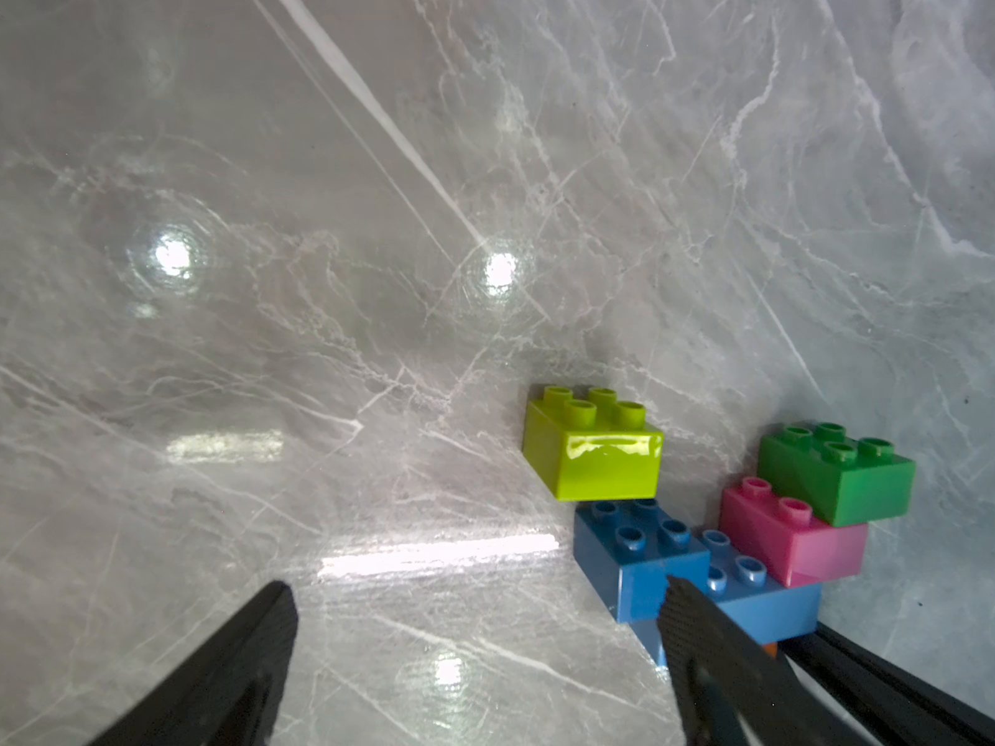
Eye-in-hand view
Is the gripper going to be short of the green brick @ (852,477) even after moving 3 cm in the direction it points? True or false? True.
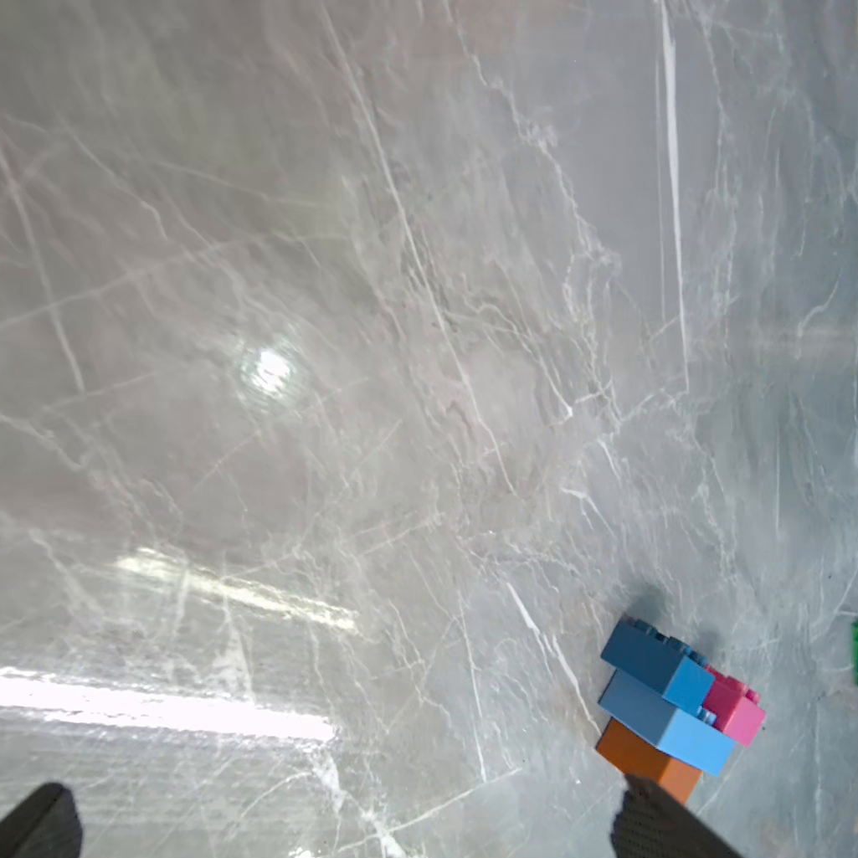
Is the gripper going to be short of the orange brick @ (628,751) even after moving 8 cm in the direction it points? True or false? True.
